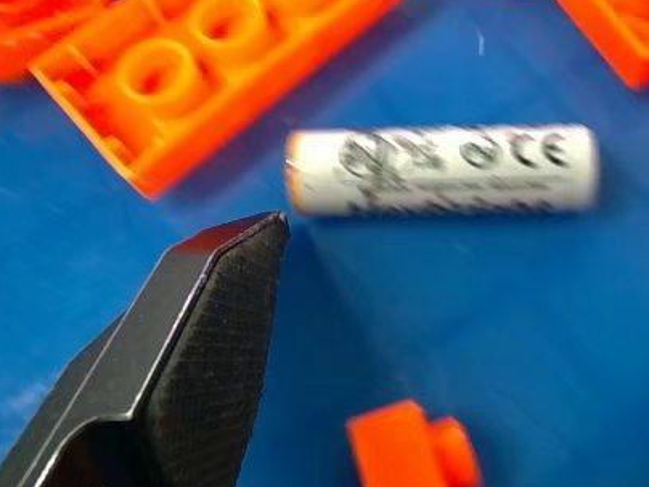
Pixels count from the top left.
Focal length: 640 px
**How big is the battery at [534, 169] along its longest side? A rough figure will do.**
5 cm

